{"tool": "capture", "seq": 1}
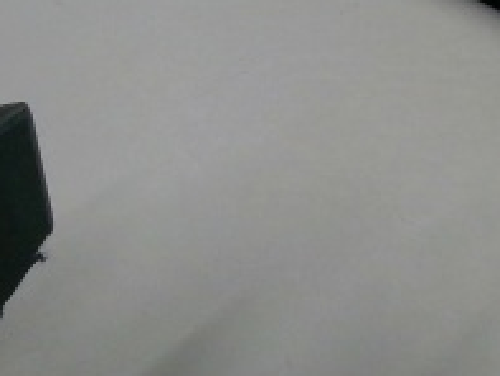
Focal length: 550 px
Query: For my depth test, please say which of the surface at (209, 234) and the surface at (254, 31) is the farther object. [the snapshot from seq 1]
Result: The surface at (254, 31)
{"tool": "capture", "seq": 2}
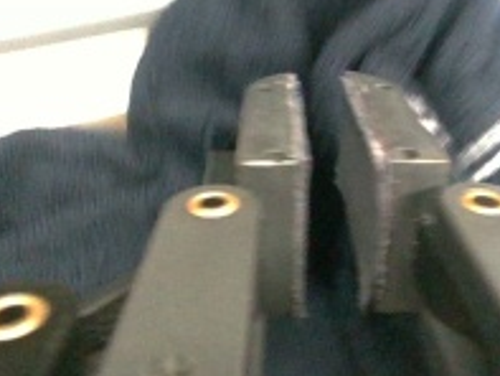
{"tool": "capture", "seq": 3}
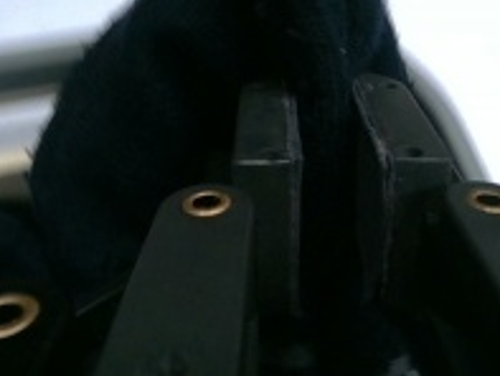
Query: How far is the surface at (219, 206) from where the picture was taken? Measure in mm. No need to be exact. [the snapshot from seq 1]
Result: About 149 mm
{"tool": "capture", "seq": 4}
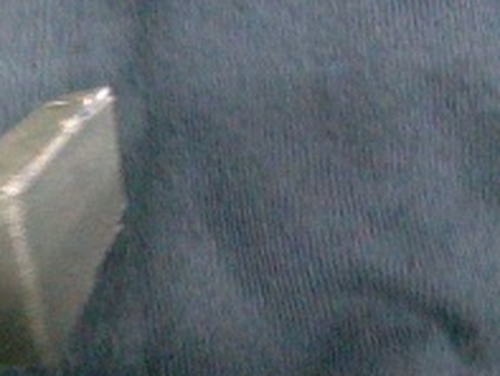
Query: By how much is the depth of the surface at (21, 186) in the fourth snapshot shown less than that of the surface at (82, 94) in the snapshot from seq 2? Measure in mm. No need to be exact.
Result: 156 mm
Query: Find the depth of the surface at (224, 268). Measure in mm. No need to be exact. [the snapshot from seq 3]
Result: About 68 mm
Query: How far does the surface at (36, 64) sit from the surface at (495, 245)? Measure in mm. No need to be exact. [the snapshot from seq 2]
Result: About 209 mm
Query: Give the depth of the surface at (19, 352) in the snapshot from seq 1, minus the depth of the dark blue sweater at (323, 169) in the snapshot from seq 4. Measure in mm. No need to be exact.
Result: -36 mm
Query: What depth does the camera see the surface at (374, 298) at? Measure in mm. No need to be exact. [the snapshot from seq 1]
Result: About 134 mm
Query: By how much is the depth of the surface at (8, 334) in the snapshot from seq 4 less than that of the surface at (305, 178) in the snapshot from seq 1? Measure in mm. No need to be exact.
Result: 82 mm
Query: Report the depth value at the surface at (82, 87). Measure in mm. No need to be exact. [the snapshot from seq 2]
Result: About 227 mm
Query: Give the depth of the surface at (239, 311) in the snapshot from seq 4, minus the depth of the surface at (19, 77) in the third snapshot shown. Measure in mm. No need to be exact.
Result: -62 mm
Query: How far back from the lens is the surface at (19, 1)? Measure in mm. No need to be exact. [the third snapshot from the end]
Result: About 243 mm
